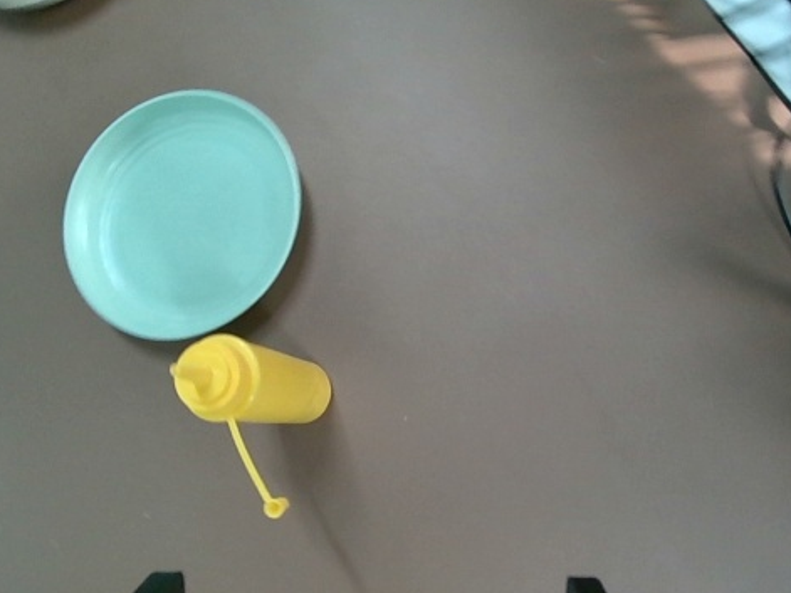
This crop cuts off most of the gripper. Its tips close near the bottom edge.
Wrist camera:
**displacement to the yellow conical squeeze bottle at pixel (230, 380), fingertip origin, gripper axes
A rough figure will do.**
9 centimetres to the left, 2 centimetres up, 19 centimetres forward

